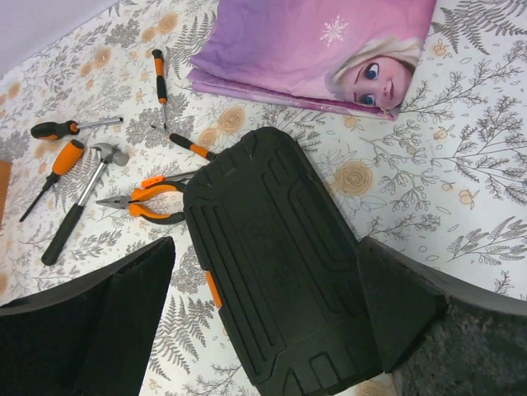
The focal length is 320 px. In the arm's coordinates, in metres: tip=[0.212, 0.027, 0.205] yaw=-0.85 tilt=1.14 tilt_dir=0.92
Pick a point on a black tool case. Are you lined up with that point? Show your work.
Black tool case: at (275, 243)
Where the gripper would land if lowered straight down: (331, 257)
Error right in the picture ~ -0.050 m
Error up in the picture ~ 0.014 m
Picture right, in the arm's axes = (cos(yaw), sin(yaw)) = (cos(-0.85), sin(-0.85)) = (0.660, -0.751)
Picture up, in the arm's axes = (-sin(yaw), cos(yaw)) = (0.751, 0.660)
Move = error right * picture right + error up * picture up = -0.050 * (0.660, -0.751) + 0.014 * (0.751, 0.660) = (-0.022, 0.047) m
Goal = tip + move = (0.212, 0.027) + (-0.022, 0.047) = (0.190, 0.074) m
Distance to move = sqrt((-0.022)**2 + 0.047**2) = 0.052 m
Lined up (within 0.02 m)? 0.052 >= 0.02, so no
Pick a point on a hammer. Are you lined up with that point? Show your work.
Hammer: at (110, 154)
Where the gripper would land if lowered straight down: (331, 257)
Error right in the picture ~ -0.337 m
Error up in the picture ~ 0.164 m
Picture right, in the arm's axes = (cos(yaw), sin(yaw)) = (cos(-0.85), sin(-0.85)) = (0.660, -0.751)
Picture up, in the arm's axes = (-sin(yaw), cos(yaw)) = (0.751, 0.660)
Move = error right * picture right + error up * picture up = -0.337 * (0.660, -0.751) + 0.164 * (0.751, 0.660) = (-0.099, 0.361) m
Goal = tip + move = (0.212, 0.027) + (-0.099, 0.361) = (0.113, 0.388) m
Distance to move = sqrt((-0.099)**2 + 0.361**2) = 0.374 m
Lined up (within 0.02 m)? 0.374 >= 0.02, so no
